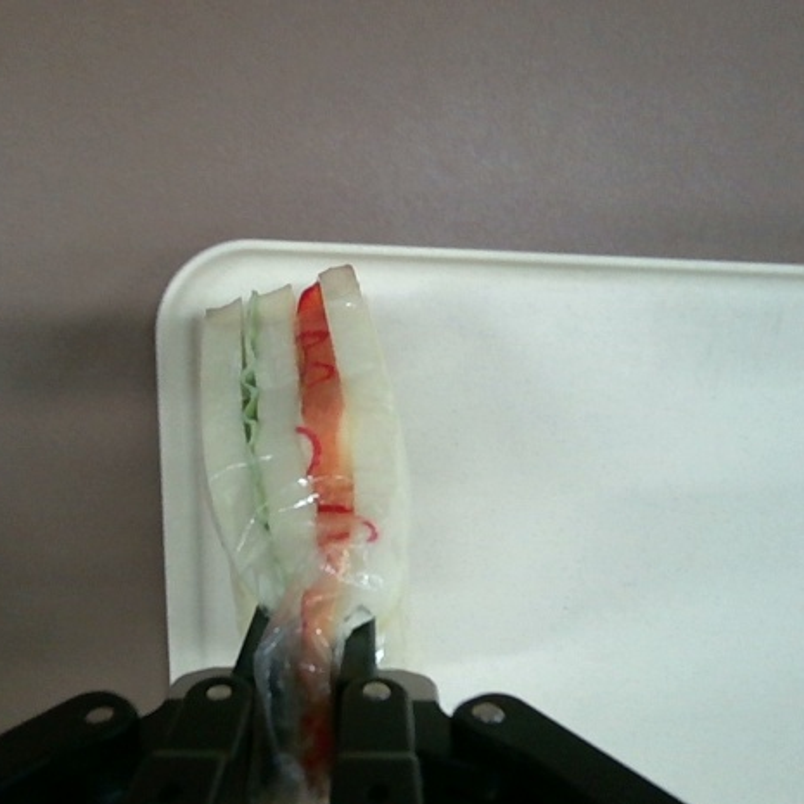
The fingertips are 11.0 cm off the tabletop.
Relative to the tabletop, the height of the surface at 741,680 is 0.0 cm.
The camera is 25.7 cm above the tabletop.
